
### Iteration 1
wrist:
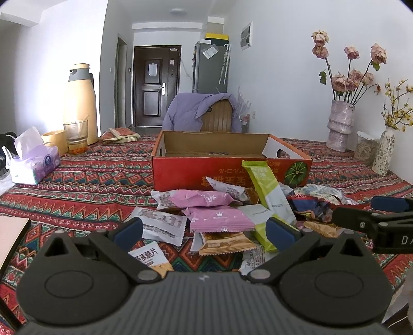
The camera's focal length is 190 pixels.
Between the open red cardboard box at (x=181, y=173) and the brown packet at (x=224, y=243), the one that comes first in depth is the brown packet.

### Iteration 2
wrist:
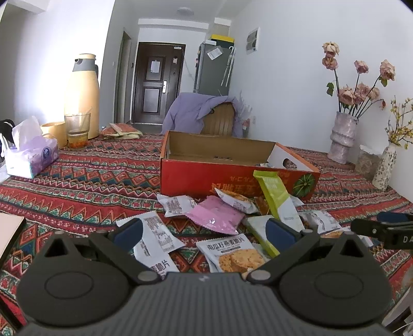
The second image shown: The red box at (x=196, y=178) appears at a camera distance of 323 mm.
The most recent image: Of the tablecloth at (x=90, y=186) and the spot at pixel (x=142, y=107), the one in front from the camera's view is the tablecloth at (x=90, y=186).
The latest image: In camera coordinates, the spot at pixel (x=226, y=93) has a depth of 3058 mm.
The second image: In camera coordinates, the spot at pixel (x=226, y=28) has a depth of 3024 mm.
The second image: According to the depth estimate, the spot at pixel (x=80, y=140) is 477 mm from the camera.
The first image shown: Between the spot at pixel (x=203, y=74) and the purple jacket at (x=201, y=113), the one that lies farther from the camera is the spot at pixel (x=203, y=74).
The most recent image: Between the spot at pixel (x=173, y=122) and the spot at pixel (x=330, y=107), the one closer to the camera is the spot at pixel (x=330, y=107).
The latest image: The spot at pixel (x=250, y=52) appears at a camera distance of 2108 mm.
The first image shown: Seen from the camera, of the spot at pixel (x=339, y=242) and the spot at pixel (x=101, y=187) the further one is the spot at pixel (x=101, y=187).
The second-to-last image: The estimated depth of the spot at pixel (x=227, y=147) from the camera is 567 mm.
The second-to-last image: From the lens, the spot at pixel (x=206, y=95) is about 1314 mm away.
